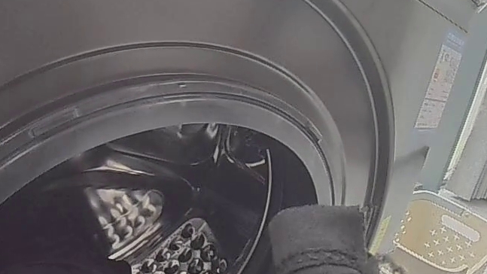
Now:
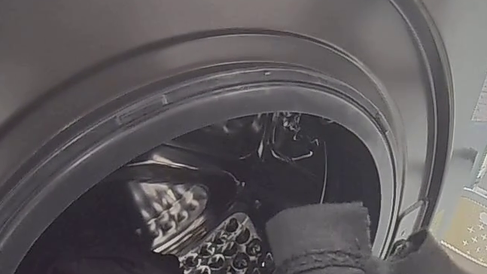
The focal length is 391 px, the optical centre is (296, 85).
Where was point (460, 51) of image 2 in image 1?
[398, 59]
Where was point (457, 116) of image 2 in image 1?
[398, 124]
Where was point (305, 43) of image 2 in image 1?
[225, 55]
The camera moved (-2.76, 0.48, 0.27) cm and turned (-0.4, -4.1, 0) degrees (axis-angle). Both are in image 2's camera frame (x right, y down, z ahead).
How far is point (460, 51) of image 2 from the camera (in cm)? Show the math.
Match in image 1: (398, 59)
Lens distortion: too large to triangulate
Estimated depth ~ 29.8 cm
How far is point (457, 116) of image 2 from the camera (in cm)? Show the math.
Match in image 1: (398, 124)
Lens distortion: too large to triangulate
Estimated depth ~ 33.4 cm
